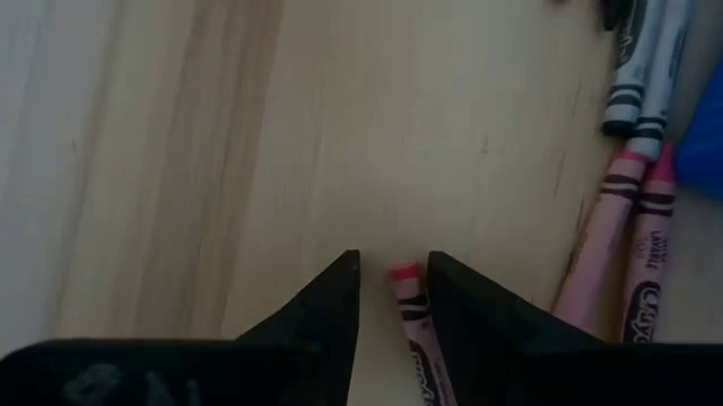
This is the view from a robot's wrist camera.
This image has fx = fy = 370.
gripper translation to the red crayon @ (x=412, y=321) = Right by 0.2in, down by 0.5in and back by 0.4in.
